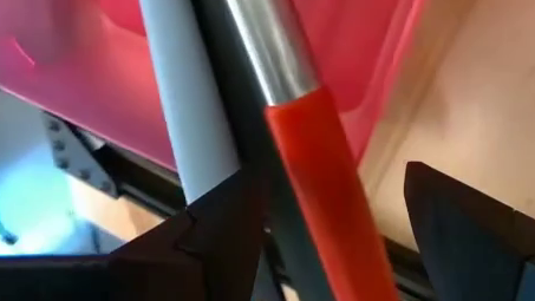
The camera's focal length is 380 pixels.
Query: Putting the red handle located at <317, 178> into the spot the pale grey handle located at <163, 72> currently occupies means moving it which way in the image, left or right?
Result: Left
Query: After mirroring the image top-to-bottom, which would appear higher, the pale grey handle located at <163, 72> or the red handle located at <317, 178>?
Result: The red handle
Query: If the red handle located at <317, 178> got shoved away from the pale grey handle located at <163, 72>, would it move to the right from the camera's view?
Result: Yes
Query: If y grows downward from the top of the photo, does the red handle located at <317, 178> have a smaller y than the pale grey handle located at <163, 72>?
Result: No
